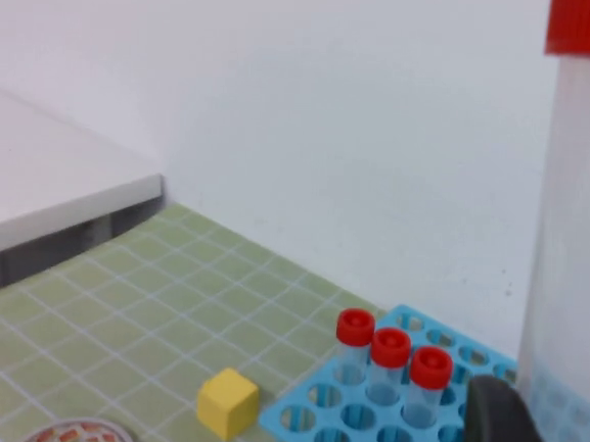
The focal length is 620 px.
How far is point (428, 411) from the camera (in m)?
0.473
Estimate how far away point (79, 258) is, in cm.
71.5
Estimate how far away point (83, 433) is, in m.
0.502
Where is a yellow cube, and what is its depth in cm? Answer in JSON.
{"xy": [228, 398], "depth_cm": 51.8}
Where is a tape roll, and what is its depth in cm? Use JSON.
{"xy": [94, 430], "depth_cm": 51.0}
